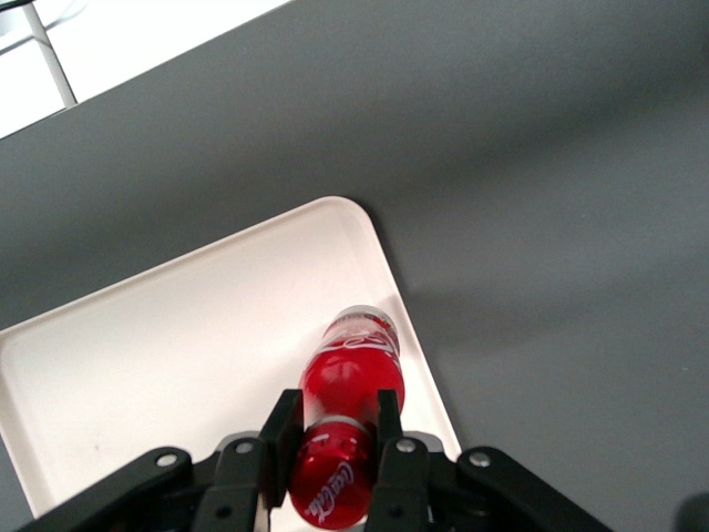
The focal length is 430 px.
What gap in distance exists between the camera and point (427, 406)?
342 mm

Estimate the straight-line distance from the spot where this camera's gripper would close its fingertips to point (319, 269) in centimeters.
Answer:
19.9

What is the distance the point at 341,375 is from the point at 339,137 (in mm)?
229

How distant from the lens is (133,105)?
354mm

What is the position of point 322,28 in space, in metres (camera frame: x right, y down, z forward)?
(-0.029, -0.192, 0.342)

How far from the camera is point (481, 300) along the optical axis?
340mm

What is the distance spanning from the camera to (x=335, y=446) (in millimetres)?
123

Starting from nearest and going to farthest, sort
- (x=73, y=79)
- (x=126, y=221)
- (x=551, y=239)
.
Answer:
(x=551, y=239) < (x=126, y=221) < (x=73, y=79)

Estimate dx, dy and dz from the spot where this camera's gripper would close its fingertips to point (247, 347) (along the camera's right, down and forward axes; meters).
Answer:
(-0.083, 0.014, 0.198)

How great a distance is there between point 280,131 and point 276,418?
0.887ft

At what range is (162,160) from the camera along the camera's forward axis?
354 millimetres

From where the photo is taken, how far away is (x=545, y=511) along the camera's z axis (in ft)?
0.27

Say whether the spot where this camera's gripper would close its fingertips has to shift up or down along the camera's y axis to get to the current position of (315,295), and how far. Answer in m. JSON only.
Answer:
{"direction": "up", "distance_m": 0.030}

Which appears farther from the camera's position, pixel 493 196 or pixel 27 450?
pixel 27 450

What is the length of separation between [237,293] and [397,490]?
0.949 feet

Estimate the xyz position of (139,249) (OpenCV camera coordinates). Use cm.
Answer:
(-18.5, -1.4, 35.7)

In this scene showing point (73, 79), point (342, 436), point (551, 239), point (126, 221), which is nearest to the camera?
point (342, 436)

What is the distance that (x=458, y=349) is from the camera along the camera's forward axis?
0.34m

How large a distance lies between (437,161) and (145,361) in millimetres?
294

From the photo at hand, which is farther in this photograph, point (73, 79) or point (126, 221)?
point (73, 79)

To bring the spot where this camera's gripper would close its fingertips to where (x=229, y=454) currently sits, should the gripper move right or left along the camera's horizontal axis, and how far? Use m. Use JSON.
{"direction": "left", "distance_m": 0.022}

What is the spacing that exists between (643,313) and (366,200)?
0.24m

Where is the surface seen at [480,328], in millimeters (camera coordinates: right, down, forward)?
(96, 49, 341)

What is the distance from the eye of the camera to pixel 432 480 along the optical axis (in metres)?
0.10

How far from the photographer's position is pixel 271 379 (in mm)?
352

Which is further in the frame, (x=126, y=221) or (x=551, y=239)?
(x=126, y=221)
